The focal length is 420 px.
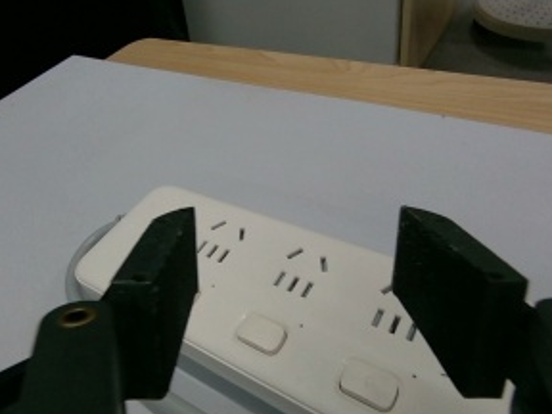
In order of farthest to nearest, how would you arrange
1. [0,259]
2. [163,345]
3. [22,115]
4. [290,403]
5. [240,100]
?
[22,115] → [240,100] → [0,259] → [290,403] → [163,345]

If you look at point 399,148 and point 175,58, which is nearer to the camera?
point 399,148

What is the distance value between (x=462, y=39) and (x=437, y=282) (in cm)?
176.0

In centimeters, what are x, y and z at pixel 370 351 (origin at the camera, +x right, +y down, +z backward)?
(3.3, 5.0, -14.4)

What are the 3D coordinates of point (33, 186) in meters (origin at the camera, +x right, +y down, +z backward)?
(-0.176, -0.015, -0.293)

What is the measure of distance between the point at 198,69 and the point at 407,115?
23.8 centimetres

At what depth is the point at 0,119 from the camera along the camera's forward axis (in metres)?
0.377

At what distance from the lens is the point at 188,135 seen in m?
0.310

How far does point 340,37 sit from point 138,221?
4.301 ft

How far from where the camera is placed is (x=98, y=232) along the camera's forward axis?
0.248m

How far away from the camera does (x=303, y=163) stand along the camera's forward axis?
0.267 m

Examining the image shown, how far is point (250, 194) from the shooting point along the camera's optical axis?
253mm

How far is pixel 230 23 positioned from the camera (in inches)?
58.30

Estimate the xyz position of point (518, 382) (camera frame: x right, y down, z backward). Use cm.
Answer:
(4.2, 3.1, -7.4)

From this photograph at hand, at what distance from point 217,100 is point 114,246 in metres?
0.180

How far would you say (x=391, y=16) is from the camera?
1.260 metres

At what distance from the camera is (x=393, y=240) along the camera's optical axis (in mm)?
214

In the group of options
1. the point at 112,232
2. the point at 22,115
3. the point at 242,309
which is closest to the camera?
the point at 242,309

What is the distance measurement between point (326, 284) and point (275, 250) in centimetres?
2.9

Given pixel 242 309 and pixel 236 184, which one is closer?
pixel 242 309

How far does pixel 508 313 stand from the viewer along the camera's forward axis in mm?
74

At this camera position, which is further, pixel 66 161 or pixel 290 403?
pixel 66 161

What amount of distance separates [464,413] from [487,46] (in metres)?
1.687
